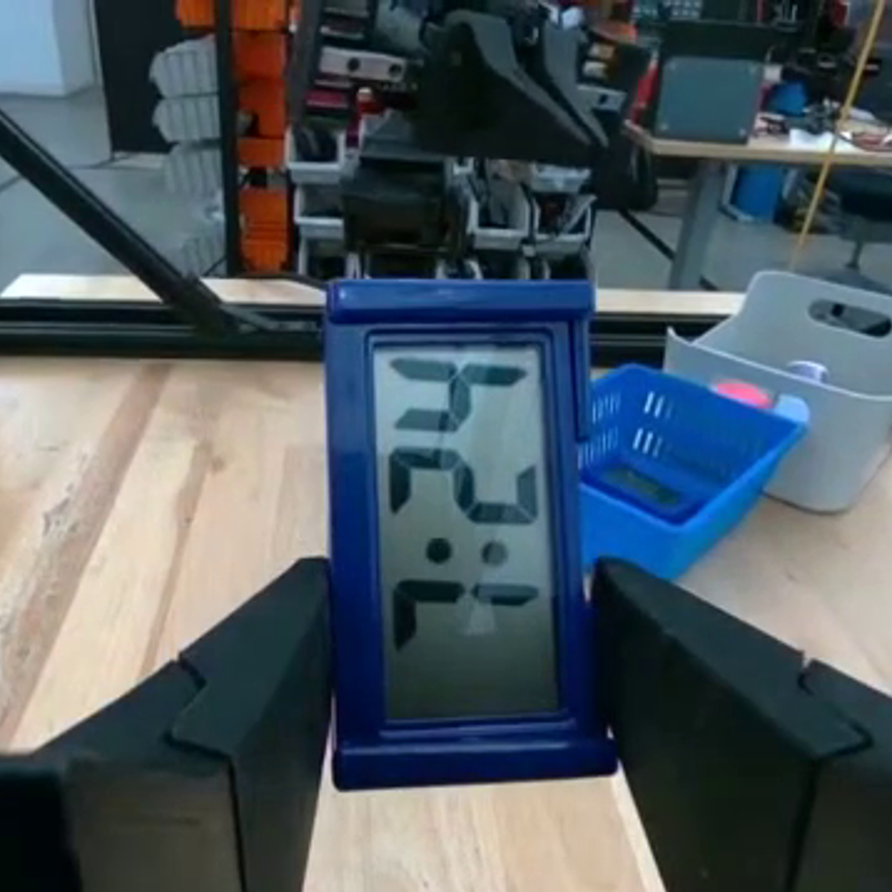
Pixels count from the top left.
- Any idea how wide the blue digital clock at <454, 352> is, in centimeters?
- 3.0 cm
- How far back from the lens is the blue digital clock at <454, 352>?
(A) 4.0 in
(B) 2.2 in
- (A)
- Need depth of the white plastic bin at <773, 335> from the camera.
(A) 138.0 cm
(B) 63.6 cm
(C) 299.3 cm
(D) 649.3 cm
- (B)
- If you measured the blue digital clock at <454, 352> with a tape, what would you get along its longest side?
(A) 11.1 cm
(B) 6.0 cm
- (B)
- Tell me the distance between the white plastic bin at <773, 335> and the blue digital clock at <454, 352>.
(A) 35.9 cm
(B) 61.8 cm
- (B)
